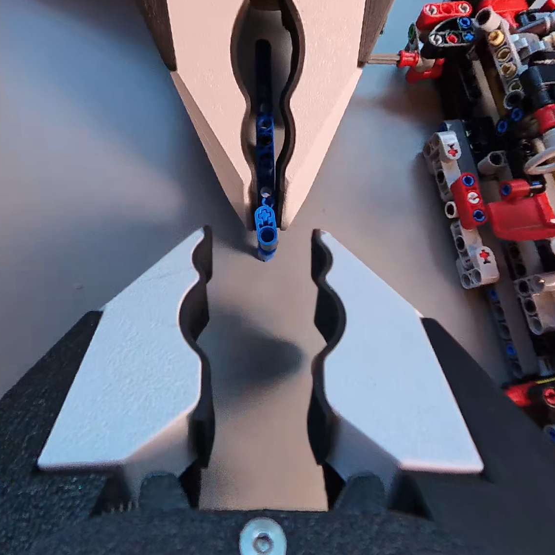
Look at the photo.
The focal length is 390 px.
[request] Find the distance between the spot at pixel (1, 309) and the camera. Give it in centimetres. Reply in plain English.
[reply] The spot at pixel (1, 309) lies at roughly 15.6 cm from the camera.
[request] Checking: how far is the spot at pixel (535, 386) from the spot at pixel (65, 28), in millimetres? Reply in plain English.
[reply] The estimated distance from the spot at pixel (65, 28) to the spot at pixel (535, 386) is 260 mm.
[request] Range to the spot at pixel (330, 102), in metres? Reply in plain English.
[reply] From the viewpoint of this photo, the spot at pixel (330, 102) is 0.133 m away.
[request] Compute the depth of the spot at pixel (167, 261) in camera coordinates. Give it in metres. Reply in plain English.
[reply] The spot at pixel (167, 261) lies at roughly 0.112 m from the camera.
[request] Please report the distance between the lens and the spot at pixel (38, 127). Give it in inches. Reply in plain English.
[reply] The spot at pixel (38, 127) sits 6.8 in from the camera.
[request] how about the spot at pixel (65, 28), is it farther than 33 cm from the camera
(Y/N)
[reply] N
